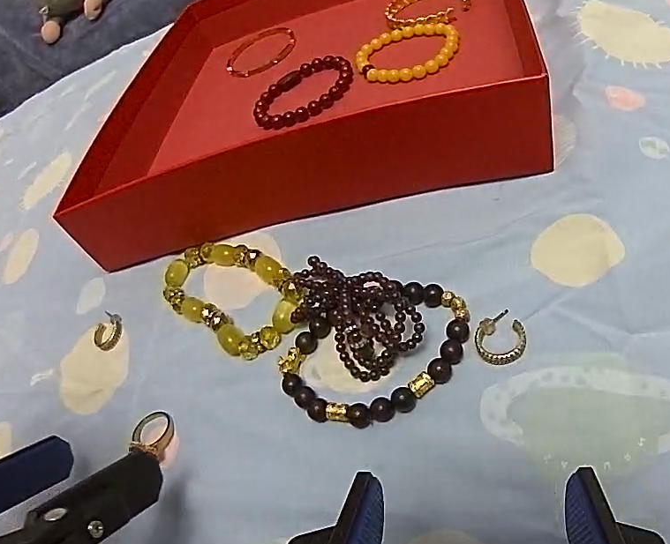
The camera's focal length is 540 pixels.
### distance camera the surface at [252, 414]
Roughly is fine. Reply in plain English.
The range from the camera to the surface at [252, 414] is 202 mm.

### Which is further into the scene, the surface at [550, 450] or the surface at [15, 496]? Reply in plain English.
Measured from the camera, the farther of the surface at [550, 450] and the surface at [15, 496] is the surface at [15, 496].

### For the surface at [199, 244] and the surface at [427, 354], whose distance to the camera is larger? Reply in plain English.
Comparing the surface at [199, 244] with the surface at [427, 354], the object at greater depth is the surface at [199, 244].

